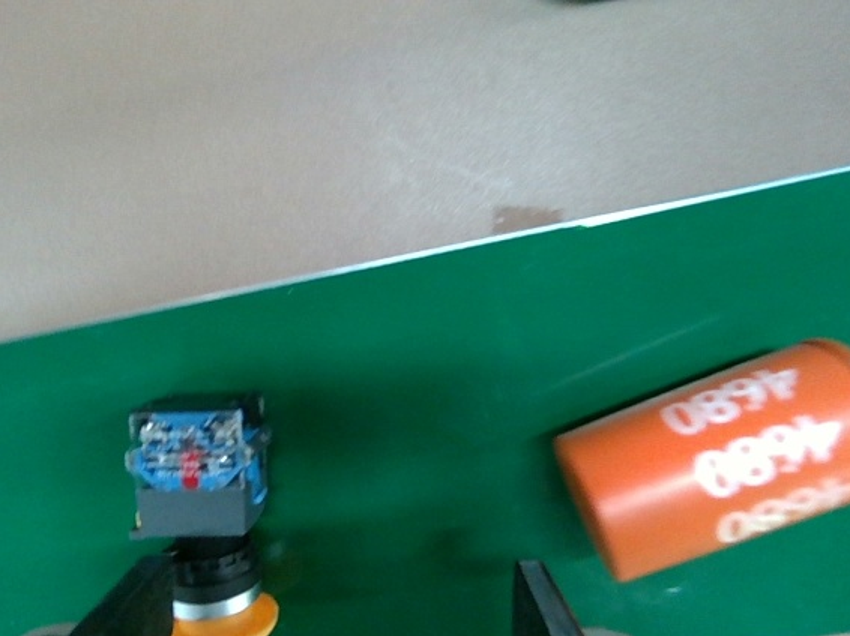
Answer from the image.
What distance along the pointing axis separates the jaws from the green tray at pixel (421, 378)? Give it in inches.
Around 1.2 in
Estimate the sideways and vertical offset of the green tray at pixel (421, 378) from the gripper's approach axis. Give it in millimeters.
Right: 22 mm, up: 51 mm
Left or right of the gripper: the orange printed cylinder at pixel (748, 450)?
Right
